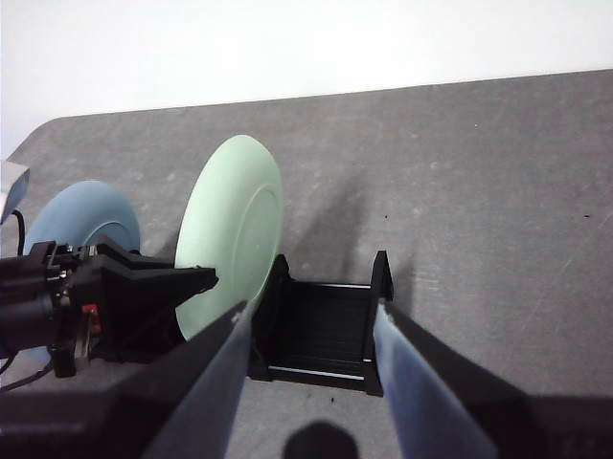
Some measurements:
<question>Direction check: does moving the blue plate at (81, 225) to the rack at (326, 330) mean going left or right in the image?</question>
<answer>right</answer>
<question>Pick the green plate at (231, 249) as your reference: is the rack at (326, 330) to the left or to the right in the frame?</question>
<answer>right</answer>
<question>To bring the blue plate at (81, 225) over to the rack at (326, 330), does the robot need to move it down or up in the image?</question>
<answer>down</answer>
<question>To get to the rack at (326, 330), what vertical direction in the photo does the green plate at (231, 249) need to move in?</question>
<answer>down</answer>
